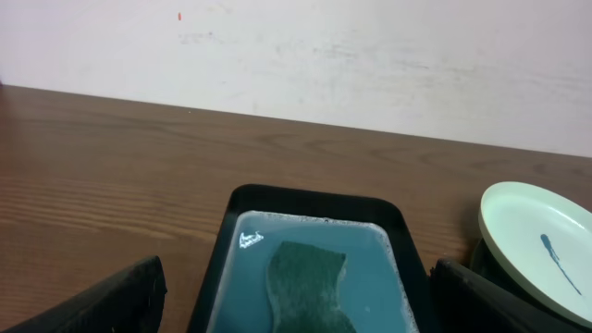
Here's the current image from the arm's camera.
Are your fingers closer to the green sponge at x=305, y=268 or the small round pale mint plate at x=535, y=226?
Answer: green sponge
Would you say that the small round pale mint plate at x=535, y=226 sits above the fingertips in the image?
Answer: yes
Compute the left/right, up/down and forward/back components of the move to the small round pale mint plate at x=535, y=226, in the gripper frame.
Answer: 29.0 cm to the right; 15.3 cm down; 22.6 cm forward
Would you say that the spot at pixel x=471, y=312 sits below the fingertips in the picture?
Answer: yes
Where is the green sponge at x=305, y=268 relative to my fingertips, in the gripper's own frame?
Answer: 0.7 cm to the right; 12.9 cm down; 13.2 cm forward
